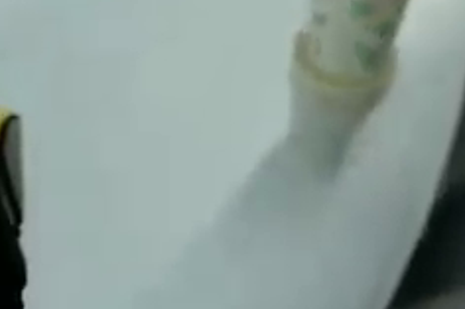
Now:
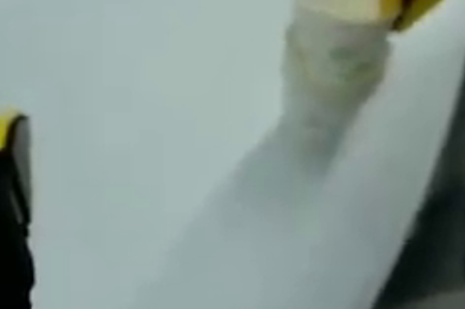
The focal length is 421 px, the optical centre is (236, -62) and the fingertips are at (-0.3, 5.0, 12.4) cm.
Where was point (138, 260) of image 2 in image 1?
[144, 271]
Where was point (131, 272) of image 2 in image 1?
[136, 283]
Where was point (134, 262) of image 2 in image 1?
[140, 273]
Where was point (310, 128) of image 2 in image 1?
[315, 140]
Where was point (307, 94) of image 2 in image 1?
[314, 103]
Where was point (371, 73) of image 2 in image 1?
[379, 79]
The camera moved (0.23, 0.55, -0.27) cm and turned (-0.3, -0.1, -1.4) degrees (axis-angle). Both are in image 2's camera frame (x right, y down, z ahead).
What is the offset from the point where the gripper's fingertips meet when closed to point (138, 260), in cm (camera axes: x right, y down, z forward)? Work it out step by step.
Same point in image 1: (144, 271)
Lens distortion: too large to triangulate
Depth ≈ 21.3 cm
Right of the camera ≈ -6.5 cm
Down from the camera ≈ 21.4 cm
Offset = (right, down, depth) − fingertips = (-6.5, 21.4, 21.3) − (-0.3, 5.0, 12.4) = (-6.2, 16.4, 8.9) cm
Between the fingers? no
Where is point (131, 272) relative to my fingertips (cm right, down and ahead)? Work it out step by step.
Same point in image 1: (136, 283)
Lens distortion: too large to triangulate
Depth ≈ 20.4 cm
Right of the camera ≈ -6.9 cm
Down from the camera ≈ 21.9 cm
Offset = (right, down, depth) − fingertips = (-6.9, 21.9, 20.4) − (-0.3, 5.0, 12.4) = (-6.6, 16.9, 8.0) cm
Between the fingers? no
